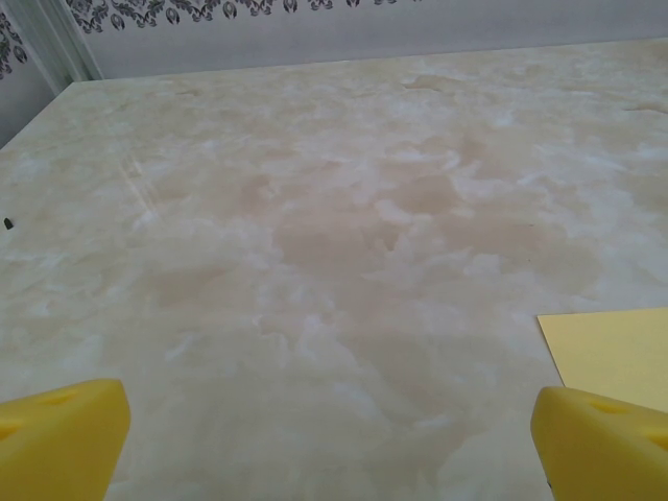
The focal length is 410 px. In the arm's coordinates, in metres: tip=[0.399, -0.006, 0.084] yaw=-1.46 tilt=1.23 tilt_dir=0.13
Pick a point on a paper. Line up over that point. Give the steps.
Paper: at (611, 354)
Going straight down, the gripper lands at: (341, 493)
Offset right in the picture ≈ 0.113 m
Offset up in the picture ≈ 0.047 m
Picture right, in the arm's axes = (cos(yaw), sin(yaw)) = (cos(-1.46), sin(-1.46)) = (0.111, -0.994)
Picture up, in the arm's axes = (-sin(yaw), cos(yaw)) = (0.994, 0.111)
Move = offset right · picture right + offset up · picture up = 0.113 · (0.111, -0.994) + 0.047 · (0.994, 0.111) = (0.059, -0.107) m
New position = tip + move = (0.399, -0.006) + (0.059, -0.107) = (0.458, -0.113) m
Length of the move = √(0.059² + (-0.107)²) = 0.122 m
Lined up to begin with (within 0.02 m)? 0.122 ≥ 0.02, so no
